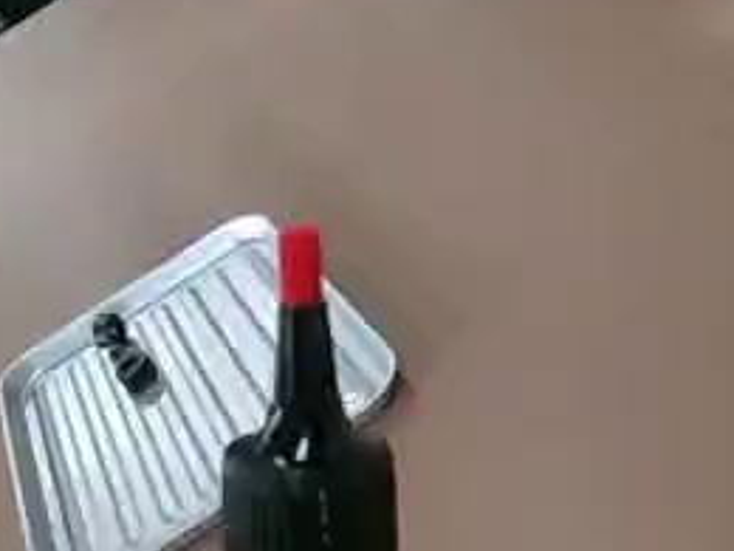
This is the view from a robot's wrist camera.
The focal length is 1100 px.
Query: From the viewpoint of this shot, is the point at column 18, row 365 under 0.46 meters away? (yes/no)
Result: No.
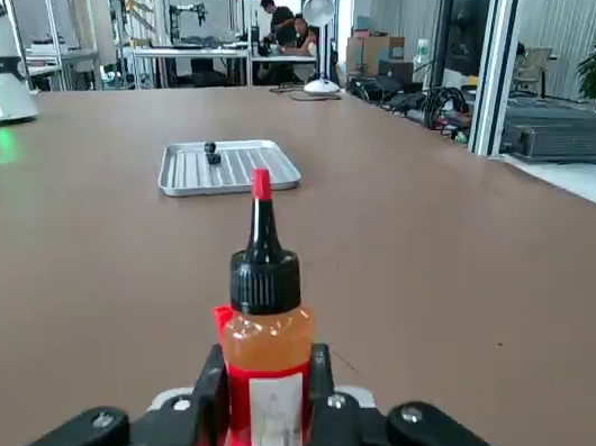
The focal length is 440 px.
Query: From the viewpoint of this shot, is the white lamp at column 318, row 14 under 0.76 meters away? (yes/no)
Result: No.
